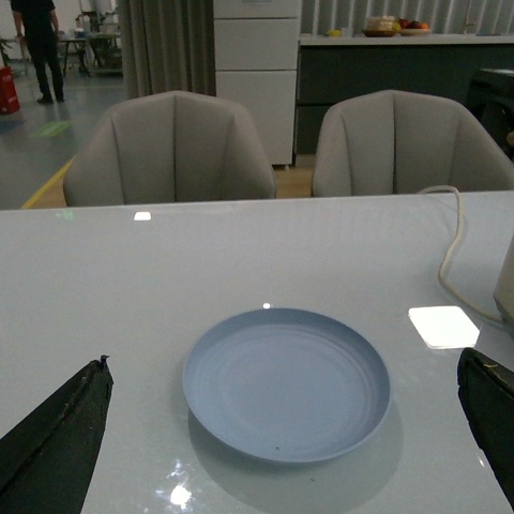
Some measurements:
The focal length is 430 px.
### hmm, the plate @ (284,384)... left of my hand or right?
That's right.

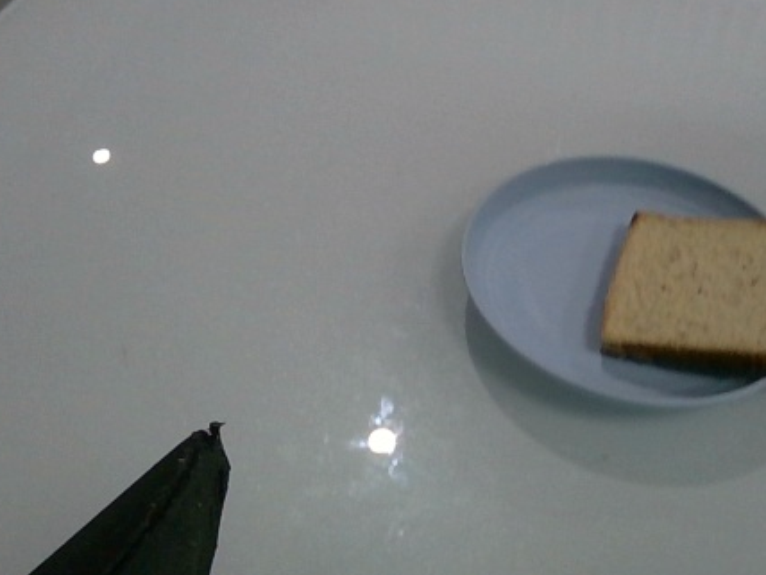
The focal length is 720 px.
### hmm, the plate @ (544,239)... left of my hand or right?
That's right.

